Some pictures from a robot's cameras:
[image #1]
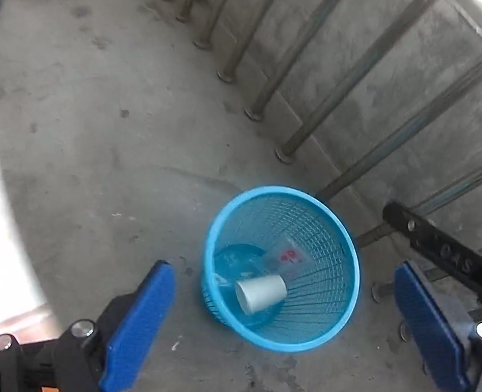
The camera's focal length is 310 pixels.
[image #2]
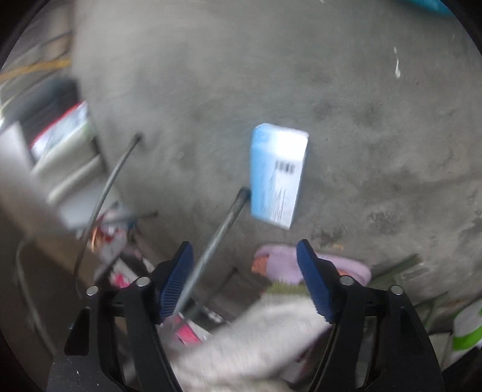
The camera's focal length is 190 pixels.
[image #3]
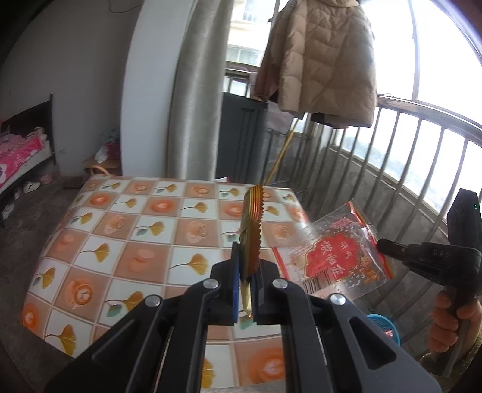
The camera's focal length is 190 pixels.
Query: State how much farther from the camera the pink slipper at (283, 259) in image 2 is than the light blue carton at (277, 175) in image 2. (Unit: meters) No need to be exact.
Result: Roughly 0.10 meters
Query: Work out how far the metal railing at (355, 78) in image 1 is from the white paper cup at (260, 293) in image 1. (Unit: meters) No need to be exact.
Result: Roughly 0.44 meters
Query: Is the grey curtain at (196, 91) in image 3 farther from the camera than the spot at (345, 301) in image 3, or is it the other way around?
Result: The grey curtain at (196, 91) in image 3
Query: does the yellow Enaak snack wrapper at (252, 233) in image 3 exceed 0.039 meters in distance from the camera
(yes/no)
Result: Yes
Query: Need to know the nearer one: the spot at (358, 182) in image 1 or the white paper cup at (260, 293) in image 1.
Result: The white paper cup at (260, 293) in image 1
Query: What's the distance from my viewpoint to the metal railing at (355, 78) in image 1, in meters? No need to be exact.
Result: Roughly 0.54 meters
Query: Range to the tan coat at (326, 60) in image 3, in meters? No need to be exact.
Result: Roughly 0.63 meters
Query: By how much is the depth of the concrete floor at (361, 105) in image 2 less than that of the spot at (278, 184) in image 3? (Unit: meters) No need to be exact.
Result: 1.38 meters
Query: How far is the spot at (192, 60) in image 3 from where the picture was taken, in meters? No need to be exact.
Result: Roughly 0.65 meters
